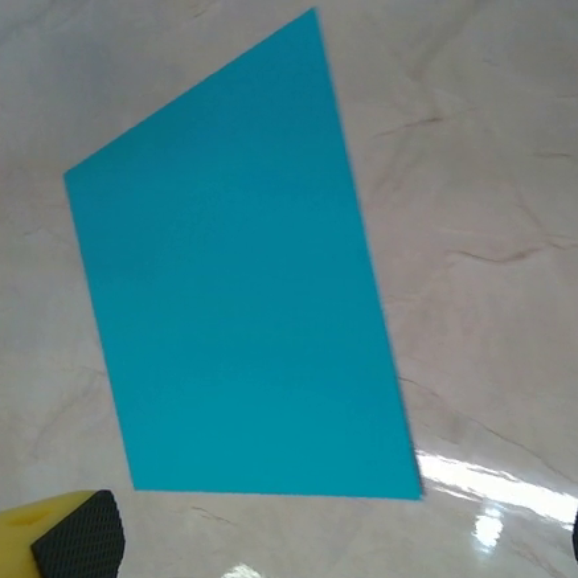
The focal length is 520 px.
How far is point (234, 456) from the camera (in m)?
0.25
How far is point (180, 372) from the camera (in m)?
0.27
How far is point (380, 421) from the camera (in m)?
0.20
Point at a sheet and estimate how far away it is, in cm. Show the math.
Location: (241, 278)
Opposite edges: (189, 90), (279, 493)
Apparent span = √((279 − 189)² + (493 − 90)²) = 413 px
Real span ≈ 18.9 cm
Depth = focal length × real span / apparent span = 520 × 18.9 / 413 = 23.8 cm
